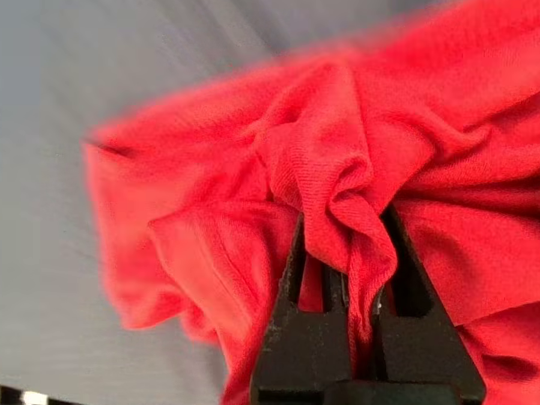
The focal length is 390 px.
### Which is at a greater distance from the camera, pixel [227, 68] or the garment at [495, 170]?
Pixel [227, 68]

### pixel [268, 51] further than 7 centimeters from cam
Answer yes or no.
Yes

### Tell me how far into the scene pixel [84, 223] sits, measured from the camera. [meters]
Roughly 0.176 meters

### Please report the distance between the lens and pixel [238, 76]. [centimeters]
Roughly 15.2 centimeters

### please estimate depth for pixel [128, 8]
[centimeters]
Roughly 15.2 centimeters

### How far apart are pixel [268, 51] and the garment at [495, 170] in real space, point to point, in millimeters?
Roughly 93 millimeters

